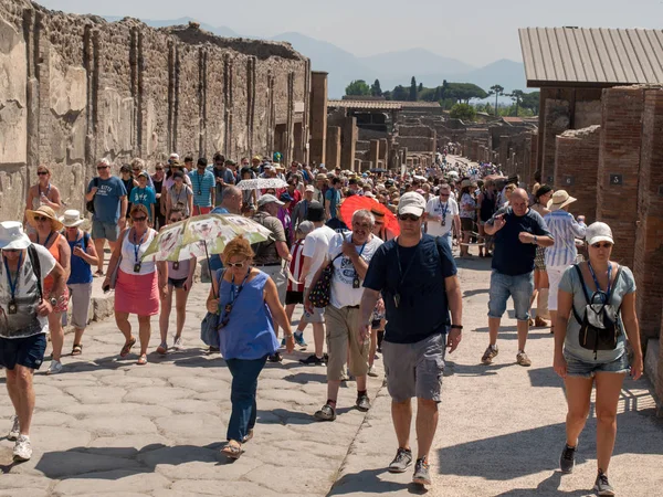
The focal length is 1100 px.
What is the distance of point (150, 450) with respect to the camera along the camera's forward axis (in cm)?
729

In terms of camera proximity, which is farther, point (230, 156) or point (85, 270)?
point (230, 156)

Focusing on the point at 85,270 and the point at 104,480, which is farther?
the point at 85,270

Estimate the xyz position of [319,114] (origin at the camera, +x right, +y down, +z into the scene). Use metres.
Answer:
(-0.42, -4.90, 40.09)

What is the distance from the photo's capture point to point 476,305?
562 inches

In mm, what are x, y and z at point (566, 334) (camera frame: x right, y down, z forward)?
(1436, 524, 6723)

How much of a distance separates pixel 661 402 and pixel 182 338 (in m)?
4.92

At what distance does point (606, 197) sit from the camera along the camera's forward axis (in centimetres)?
1334

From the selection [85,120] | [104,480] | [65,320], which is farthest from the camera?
[85,120]

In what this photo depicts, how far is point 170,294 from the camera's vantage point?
34.3ft

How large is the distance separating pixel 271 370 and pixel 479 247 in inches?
477

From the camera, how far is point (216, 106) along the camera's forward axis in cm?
2544

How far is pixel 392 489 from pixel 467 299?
27.4 ft

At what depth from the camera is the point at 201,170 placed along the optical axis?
667 inches

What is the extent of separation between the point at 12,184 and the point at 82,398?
19.2 ft

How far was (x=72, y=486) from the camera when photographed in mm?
6469

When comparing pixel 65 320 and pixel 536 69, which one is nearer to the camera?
pixel 65 320

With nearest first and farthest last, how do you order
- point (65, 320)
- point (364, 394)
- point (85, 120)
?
1. point (364, 394)
2. point (65, 320)
3. point (85, 120)

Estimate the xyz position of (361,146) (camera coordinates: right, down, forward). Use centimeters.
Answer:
(174, -587, 6309)

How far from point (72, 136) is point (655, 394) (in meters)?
9.90

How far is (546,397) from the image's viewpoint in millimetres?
9062

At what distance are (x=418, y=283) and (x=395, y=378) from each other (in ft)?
2.02

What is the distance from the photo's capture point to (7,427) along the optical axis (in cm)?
750
